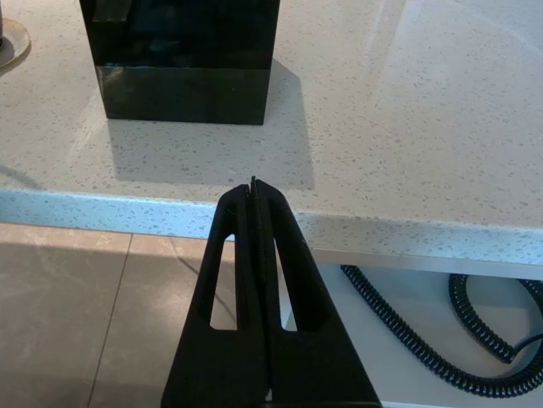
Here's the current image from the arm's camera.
Tell me if the spot at (415, 294) is farther away than the spot at (482, 108).
Answer: yes
the spot at (497, 12) vs the spot at (401, 339), which is further away
Answer: the spot at (401, 339)
What's the distance from my viewpoint to the spot at (166, 336)?
Answer: 43.1in
From the spot at (497, 12), how far is the spot at (212, 106)?
Answer: 16.0in
Need depth of the spot at (212, 106) from the camera.
Answer: 12.2in
How far away from the viewer does the spot at (38, 110) sit?
Answer: 13.2in
